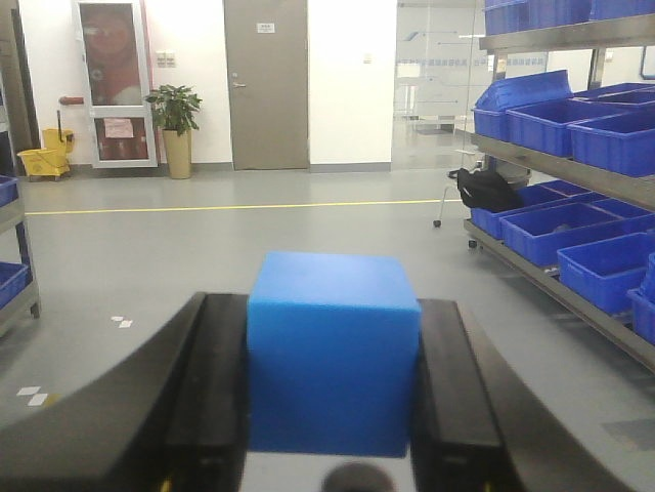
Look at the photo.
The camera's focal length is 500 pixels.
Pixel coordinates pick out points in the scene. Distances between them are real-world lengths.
Euclidean the point at column 199, row 468–the point at column 170, row 259 ... 3.02 metres.
camera-to-blue block at column 333, row 370 distance ... 0.09 metres.
far object the point at column 199, row 468 vs the point at column 585, row 203 ... The point at column 585, row 203.
Distance (the blue block at column 333, row 370, the point at column 231, row 271) ... 2.74 metres.
the point at column 231, row 271 depth value ... 2.78 metres.
the point at column 45, row 420 distance from lens ... 0.07 metres.
deeper object, the point at column 253, row 463 vs the point at column 170, row 259 ... The point at column 170, row 259.
sensor-to-point at column 441, row 228 distance ... 3.39 metres.
